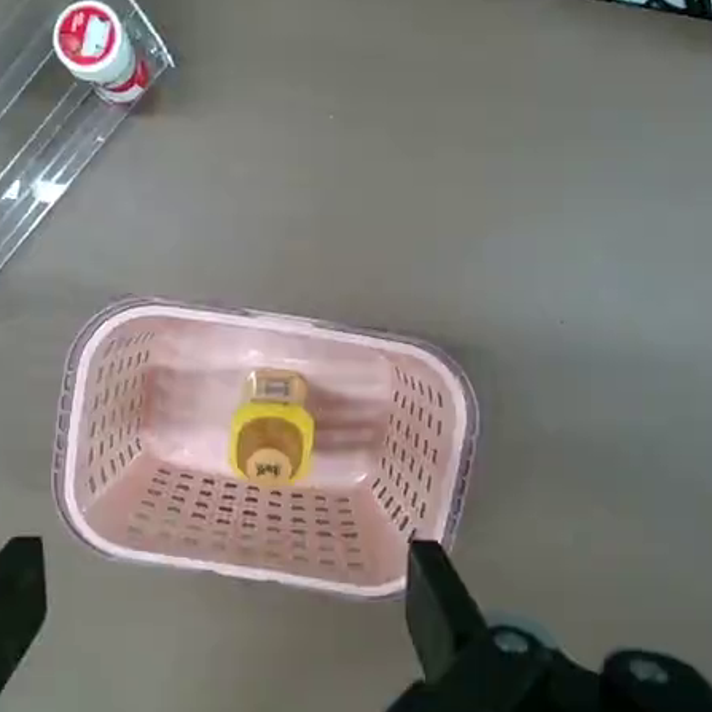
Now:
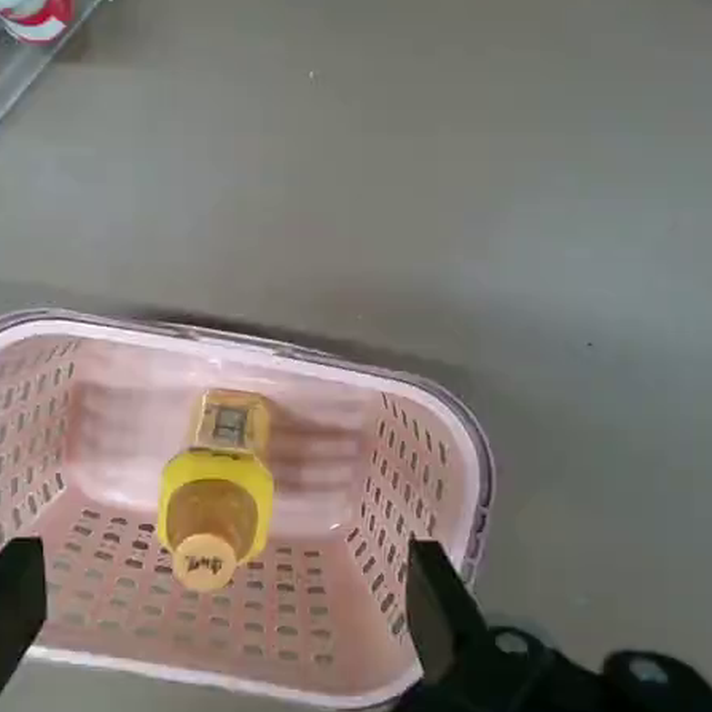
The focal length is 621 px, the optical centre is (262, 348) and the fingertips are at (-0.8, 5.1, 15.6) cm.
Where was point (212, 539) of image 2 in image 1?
[273, 451]
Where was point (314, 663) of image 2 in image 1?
[347, 567]
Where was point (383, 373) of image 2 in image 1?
[394, 338]
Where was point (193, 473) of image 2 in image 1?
[255, 413]
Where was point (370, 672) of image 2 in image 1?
[391, 570]
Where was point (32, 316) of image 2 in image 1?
[133, 303]
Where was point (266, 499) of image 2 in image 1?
[309, 431]
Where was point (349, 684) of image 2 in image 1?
[375, 579]
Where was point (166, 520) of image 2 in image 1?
[237, 444]
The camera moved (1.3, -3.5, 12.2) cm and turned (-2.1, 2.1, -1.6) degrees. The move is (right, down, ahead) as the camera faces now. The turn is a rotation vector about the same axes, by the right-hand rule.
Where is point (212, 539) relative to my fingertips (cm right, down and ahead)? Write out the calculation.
In image 1: (273, 451)
Lens distortion: small
Without the rotation = (273, 451) rotated by (2.1, -2.1, 1.6) degrees = (248, 428)
Parallax in y = 428 - 539 = -111 px
Pixels from centre = 428 - 348 = 80 px
Depth = (focal length * move down - pixels from centre * move ahead) / parallax = (621 * (-3.5) - 80 * 12.2) / (-111) = (-2173.5 - 976) / (-111) = -3149.5 / (-111) = 28.4 cm
Right of the camera = (x - centre x) * depth / focal length = (212 - 262) * 28.4 / 621 = -2.3 cm
Down from the camera = (y - centre y) * depth / focal length = (539 - 348) * 28.4 / 621 = 8.7 cm
Offset = (right, down, depth) - fingertips = (-2.3, 8.7, 28.4) - (-0.8, 5.1, 15.6) = (-1.5, 3.6, 12.8) cm
Between the fingers? no
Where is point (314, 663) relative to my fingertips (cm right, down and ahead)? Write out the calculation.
In image 1: (347, 567)
Lens distortion: small
Without the rotation = (347, 567) rotated by (2.1, -2.1, 1.6) degrees = (317, 543)
Parallax in y = 543 - 663 = -120 px
Pixels from centre = 543 - 348 = 195 px
Depth = (focal length * move down - pixels from centre * move ahead) / parallax = (621 * (-3.5) - 195 * 12.2) / (-120) = (-2173.5 - 2379) / (-120) = -4552.5 / (-120) = 37.9 cm
Right of the camera ≈ 3.2 cm
Down from the camera ≈ 19.4 cm
Offset = (right, down, depth) - fingertips = (3.2, 19.4, 37.9) - (-0.8, 5.1, 15.6) = (4.0, 14.3, 22.3) cm
Between the fingers? no
